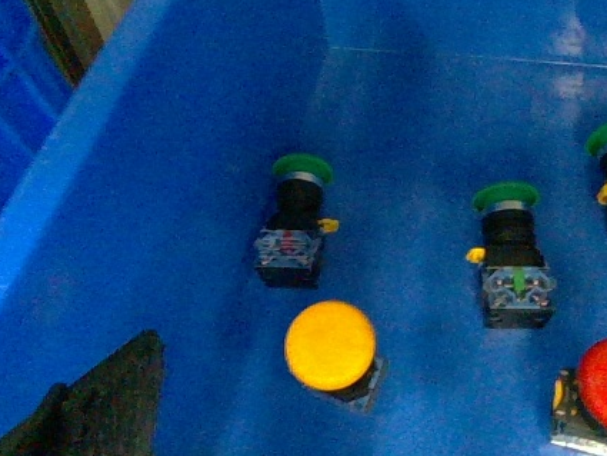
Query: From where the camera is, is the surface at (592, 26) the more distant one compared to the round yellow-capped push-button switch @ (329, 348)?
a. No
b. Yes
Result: b
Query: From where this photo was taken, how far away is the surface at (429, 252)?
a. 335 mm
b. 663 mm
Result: a
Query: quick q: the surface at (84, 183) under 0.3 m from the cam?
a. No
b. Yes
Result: b
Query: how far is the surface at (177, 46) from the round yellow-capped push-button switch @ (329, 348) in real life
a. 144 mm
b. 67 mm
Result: a
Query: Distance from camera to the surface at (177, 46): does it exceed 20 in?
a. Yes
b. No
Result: b
